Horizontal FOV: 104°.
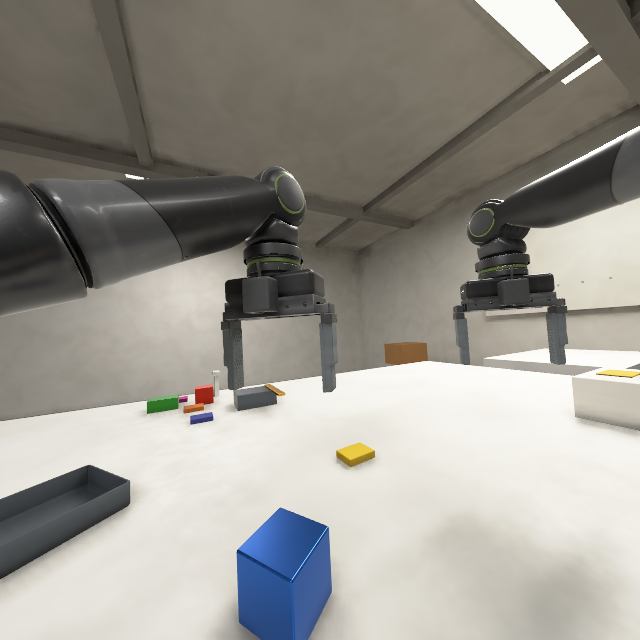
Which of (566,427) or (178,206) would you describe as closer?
(178,206)

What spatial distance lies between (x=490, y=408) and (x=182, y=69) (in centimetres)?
284.7

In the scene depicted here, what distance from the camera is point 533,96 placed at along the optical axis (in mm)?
2115

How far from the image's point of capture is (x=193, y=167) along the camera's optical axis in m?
2.943

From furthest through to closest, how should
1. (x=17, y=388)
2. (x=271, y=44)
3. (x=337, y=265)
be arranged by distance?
1. (x=337, y=265)
2. (x=17, y=388)
3. (x=271, y=44)

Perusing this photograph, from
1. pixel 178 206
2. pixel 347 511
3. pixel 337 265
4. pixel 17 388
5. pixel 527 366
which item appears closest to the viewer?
pixel 178 206

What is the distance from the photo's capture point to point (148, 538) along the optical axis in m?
0.307

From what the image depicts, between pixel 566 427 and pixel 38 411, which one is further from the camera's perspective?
pixel 38 411

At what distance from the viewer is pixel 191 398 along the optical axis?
99.6 centimetres

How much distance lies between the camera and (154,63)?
181.2cm

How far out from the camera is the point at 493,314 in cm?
345.6

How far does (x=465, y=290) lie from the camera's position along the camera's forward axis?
1.289 feet

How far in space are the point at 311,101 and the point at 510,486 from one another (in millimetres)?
2825

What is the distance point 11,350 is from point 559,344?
5.605 meters

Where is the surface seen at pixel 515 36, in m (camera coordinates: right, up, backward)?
(1.334, 1.934, -1.703)

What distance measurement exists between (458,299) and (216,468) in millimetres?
4310

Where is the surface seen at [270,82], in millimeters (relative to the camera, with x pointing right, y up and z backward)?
(-395, 1893, -1989)

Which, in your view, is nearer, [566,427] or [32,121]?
[566,427]

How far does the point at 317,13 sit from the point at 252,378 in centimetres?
476.2

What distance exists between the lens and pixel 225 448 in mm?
541

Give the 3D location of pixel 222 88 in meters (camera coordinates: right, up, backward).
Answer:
(-0.789, 1.873, -2.019)

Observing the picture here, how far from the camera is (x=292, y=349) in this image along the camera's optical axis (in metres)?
5.365

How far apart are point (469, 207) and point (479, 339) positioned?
2006 millimetres
